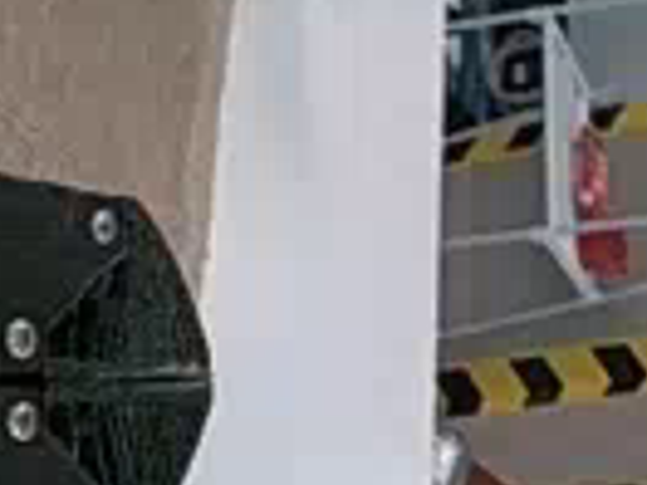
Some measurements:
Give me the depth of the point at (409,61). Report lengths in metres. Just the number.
0.571
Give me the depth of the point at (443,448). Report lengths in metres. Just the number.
2.212
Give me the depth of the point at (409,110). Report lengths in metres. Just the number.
0.558
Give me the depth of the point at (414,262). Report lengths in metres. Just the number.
0.527
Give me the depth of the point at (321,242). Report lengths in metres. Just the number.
0.452
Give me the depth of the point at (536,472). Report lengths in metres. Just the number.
2.733
